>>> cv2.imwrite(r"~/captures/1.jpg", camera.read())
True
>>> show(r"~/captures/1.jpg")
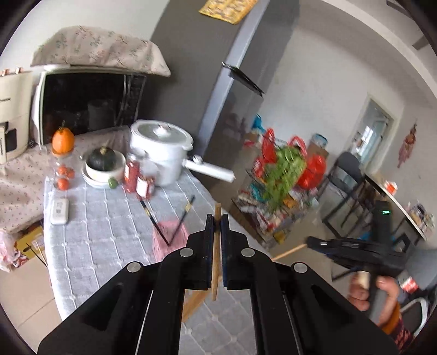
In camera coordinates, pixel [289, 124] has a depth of 255.2 centimetres.
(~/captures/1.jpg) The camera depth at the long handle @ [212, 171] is 64.9 centimetres.
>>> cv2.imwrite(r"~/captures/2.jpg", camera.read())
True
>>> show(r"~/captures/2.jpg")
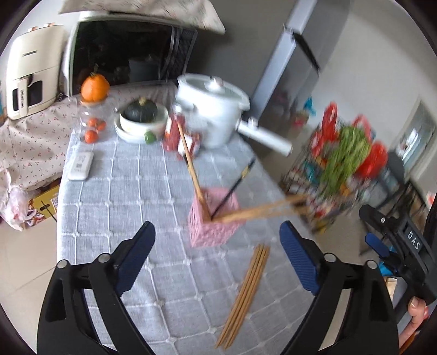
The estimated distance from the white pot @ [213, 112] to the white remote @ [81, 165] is 37.0 centimetres.
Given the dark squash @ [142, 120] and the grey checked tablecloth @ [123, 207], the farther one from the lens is the dark squash.
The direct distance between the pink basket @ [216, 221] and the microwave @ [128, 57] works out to 54.4 centimetres.
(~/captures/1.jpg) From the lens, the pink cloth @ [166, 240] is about 34.0 centimetres away.
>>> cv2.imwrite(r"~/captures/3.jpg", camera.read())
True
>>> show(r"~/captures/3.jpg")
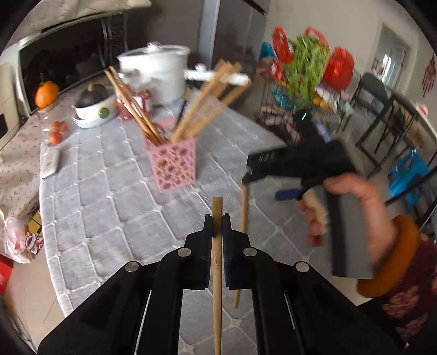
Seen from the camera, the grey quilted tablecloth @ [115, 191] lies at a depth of 24.1 centimetres.
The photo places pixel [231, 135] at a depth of 37.8 centimetres.
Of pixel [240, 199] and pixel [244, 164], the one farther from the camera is pixel [244, 164].
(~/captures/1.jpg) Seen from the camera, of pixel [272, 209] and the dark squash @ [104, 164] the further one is pixel [272, 209].
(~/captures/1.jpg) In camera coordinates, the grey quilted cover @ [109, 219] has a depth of 39.5 centimetres.
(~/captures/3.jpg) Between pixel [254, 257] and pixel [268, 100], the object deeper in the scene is pixel [268, 100].
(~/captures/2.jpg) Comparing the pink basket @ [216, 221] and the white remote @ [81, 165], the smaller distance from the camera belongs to the pink basket.
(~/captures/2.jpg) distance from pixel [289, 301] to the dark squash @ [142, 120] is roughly 57.2 centimetres
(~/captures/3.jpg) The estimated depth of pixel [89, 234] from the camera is 18.5 centimetres.
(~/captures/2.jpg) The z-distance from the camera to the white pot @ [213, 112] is 43.3 centimetres.
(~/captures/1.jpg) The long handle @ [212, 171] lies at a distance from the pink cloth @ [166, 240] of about 36.1 centimetres.
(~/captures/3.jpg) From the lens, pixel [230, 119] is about 42.8 centimetres away.
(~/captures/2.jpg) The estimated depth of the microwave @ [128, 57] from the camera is 37.4 centimetres.
